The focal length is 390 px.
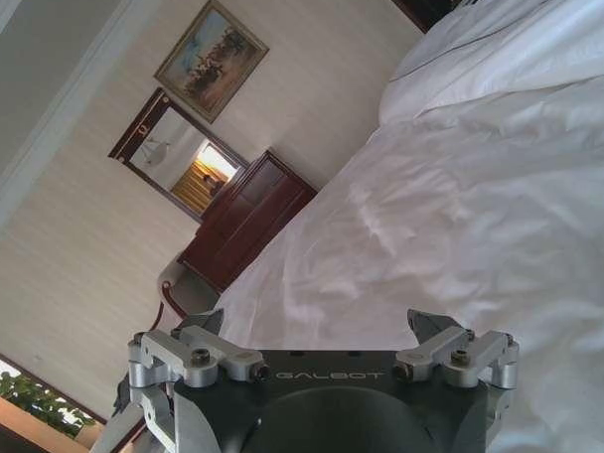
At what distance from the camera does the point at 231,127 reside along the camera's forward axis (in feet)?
11.016

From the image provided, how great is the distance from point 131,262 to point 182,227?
59.6 centimetres

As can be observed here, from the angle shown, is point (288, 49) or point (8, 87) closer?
point (8, 87)

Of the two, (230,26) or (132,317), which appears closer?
(230,26)

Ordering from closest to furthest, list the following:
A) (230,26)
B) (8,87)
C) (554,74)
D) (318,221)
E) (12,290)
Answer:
(554,74)
(318,221)
(8,87)
(230,26)
(12,290)

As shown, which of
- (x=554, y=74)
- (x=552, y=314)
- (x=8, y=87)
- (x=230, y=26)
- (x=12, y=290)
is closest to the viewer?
(x=552, y=314)

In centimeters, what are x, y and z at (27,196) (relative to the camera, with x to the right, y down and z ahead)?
(-245.0, -27.1, 341.9)

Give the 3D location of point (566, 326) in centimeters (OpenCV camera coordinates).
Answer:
(21.4, 8.1, 31.5)

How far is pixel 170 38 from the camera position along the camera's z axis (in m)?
3.165

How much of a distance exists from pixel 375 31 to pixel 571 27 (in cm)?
303.2

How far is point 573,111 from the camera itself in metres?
0.495

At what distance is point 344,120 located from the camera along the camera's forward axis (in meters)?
3.379

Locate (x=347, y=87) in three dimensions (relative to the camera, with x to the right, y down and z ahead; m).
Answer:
(0.385, -1.180, 3.316)

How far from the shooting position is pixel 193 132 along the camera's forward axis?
3.327 meters

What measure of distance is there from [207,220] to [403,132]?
2.246m

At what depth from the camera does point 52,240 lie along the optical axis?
3.524m

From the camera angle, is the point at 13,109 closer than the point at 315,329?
No

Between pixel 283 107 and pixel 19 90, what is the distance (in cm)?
194.5

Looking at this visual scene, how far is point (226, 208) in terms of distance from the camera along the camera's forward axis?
120.90 inches

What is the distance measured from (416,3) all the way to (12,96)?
3083mm

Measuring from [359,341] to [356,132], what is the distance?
305.5 centimetres

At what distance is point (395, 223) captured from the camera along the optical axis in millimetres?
684

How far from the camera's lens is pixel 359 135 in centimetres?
340.9
